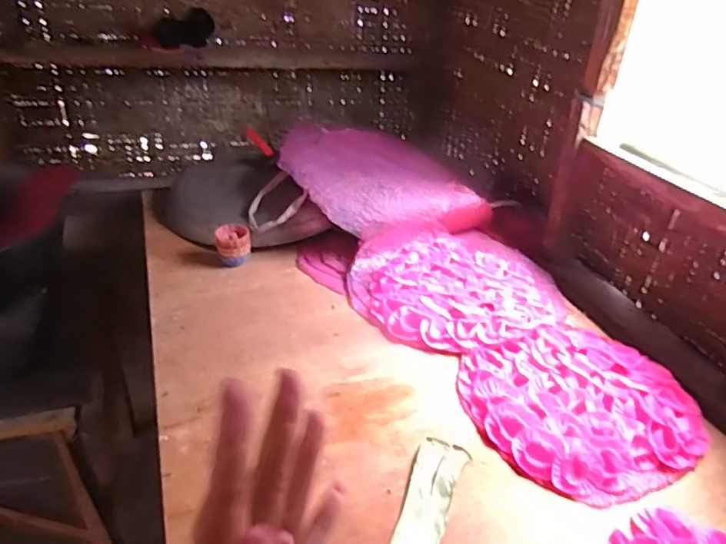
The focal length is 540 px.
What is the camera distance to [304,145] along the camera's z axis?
1126 millimetres

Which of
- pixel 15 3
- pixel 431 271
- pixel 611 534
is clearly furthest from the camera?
pixel 15 3

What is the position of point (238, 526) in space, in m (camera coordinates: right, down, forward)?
(-0.047, 0.095, 0.200)

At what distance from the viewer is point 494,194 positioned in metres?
1.464

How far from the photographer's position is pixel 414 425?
2.442ft

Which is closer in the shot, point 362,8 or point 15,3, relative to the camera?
point 15,3

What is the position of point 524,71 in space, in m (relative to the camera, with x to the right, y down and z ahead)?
(0.387, -0.483, 1.289)

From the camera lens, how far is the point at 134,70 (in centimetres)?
148.1

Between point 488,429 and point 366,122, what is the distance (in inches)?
47.83

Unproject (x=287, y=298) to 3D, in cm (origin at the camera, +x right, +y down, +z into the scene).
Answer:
(-13.7, 4.8, 97.2)

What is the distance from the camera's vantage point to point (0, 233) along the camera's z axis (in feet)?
3.745

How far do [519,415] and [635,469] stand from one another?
0.504ft

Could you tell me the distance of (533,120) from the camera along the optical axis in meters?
1.280

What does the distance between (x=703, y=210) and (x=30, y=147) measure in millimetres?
1603

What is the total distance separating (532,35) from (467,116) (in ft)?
1.172

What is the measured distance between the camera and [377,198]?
106.8 cm

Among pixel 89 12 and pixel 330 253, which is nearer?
pixel 330 253

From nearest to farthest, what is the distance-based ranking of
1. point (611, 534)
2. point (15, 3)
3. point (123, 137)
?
point (611, 534) → point (15, 3) → point (123, 137)

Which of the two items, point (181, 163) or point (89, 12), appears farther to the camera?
point (181, 163)

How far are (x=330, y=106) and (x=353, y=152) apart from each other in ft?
1.831

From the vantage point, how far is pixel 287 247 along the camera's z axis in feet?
3.605

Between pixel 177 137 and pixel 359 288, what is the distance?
35.61 inches

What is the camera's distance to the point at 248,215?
1071mm
